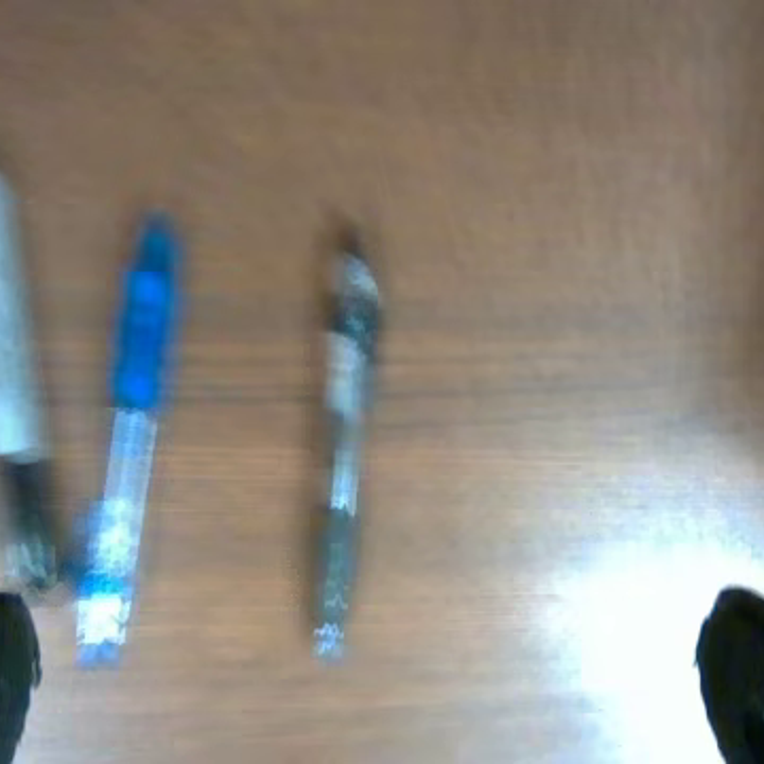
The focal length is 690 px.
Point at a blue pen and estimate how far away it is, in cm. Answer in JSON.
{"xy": [149, 317], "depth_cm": 19.4}
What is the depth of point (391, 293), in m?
0.212
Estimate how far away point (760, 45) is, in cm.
21.4
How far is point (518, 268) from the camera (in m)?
0.216
